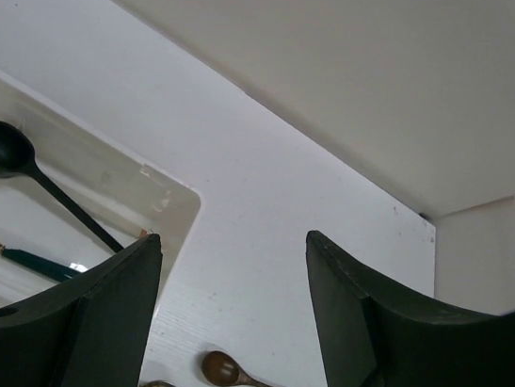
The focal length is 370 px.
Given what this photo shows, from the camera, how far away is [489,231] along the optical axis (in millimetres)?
614

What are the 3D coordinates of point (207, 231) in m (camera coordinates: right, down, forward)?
(-0.060, 0.045, 0.444)

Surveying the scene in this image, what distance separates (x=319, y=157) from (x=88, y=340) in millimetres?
537

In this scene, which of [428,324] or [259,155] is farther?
[259,155]

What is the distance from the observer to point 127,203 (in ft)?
1.287

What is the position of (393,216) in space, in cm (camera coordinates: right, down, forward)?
(23.2, 3.9, 64.4)

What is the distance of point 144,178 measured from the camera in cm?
34.6

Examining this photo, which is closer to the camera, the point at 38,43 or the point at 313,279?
the point at 313,279

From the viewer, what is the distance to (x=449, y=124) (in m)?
0.510

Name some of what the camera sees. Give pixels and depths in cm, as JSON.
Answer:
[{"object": "black spoon", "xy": [0, 147], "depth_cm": 30.6}, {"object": "brown spoon", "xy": [226, 370], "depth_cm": 38.2}, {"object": "green-handled utensil", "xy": [38, 267], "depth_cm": 32.7}]

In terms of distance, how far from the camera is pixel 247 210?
1.592 feet

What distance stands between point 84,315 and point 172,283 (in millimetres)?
334

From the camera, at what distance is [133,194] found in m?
0.376

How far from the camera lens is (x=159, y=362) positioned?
1.202 feet

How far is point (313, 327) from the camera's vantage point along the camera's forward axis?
48.1cm

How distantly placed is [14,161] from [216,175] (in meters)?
0.227

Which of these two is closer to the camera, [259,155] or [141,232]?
[141,232]

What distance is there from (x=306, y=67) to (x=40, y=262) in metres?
0.383
